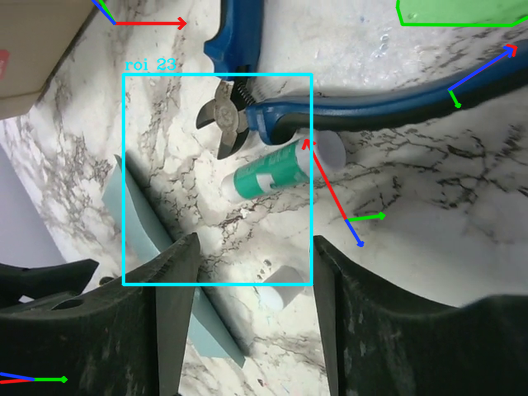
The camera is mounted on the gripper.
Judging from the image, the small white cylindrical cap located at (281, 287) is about 30 mm long.
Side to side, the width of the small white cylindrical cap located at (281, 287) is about 19 mm.
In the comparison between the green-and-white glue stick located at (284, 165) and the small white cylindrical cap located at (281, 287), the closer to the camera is the green-and-white glue stick.
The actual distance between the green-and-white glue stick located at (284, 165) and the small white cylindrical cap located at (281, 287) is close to 81 mm.
